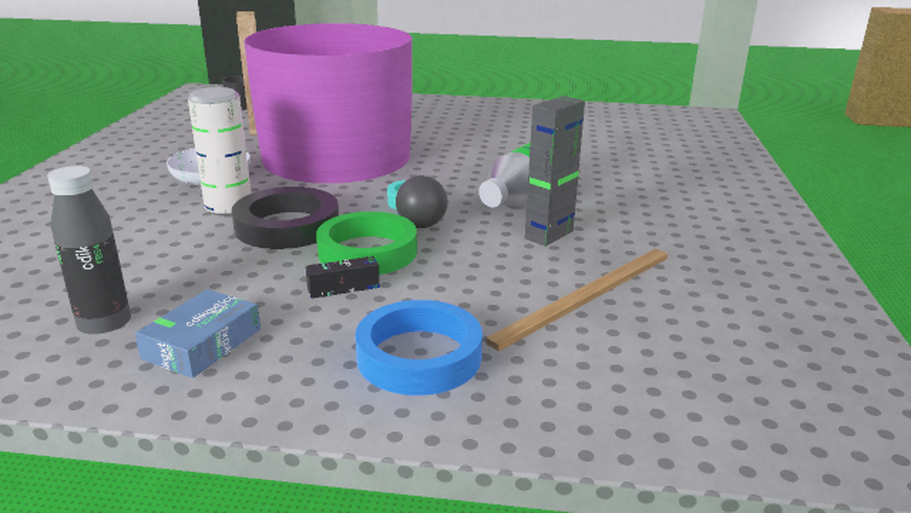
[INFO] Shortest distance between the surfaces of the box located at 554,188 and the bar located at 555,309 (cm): 9 centimetres
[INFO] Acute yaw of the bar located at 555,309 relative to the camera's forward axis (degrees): 46°
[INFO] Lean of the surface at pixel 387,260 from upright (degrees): 0°
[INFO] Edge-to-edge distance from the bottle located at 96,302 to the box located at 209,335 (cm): 5 centimetres
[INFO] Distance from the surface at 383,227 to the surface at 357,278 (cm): 12 centimetres
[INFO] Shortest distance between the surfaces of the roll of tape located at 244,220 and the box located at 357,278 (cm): 9 centimetres
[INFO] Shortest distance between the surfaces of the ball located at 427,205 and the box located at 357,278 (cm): 10 centimetres
